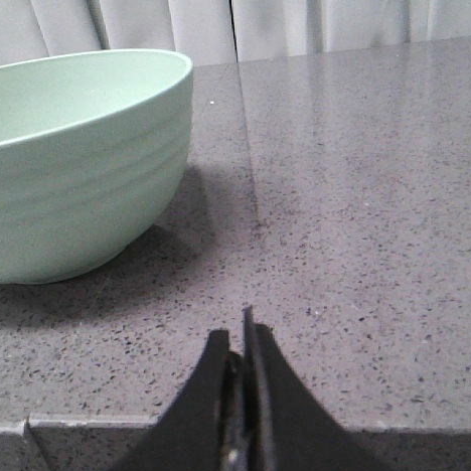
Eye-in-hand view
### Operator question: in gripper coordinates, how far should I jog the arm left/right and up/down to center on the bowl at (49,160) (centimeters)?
The in-plane displacement from the gripper axis to the bowl at (49,160) amounts to 7.6 cm to the left and 2.7 cm up.

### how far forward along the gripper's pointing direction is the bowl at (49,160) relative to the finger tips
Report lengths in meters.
For the fingertips to be even with the bowl at (49,160), the arm must advance 0.097 m.

